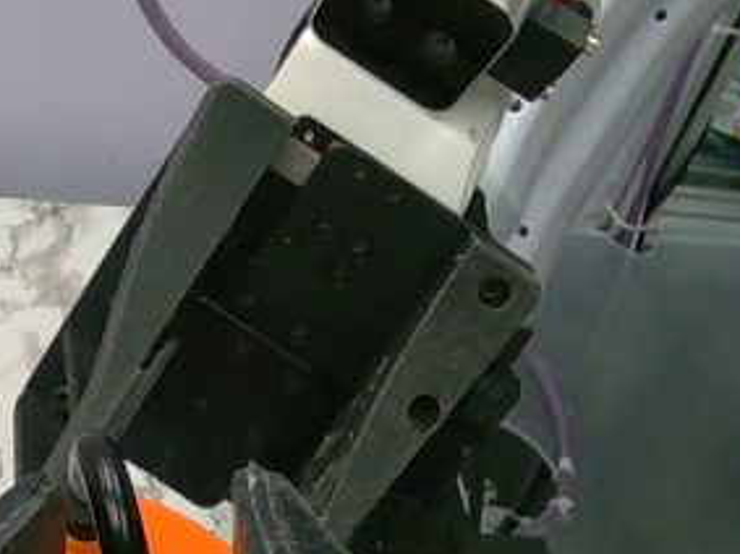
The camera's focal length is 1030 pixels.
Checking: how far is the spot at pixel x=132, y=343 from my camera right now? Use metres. 0.216 m
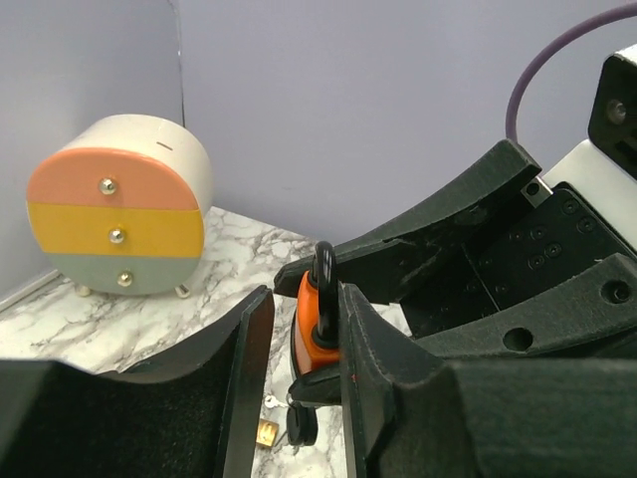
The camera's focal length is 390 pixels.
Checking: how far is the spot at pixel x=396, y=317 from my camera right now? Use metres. 0.685 m
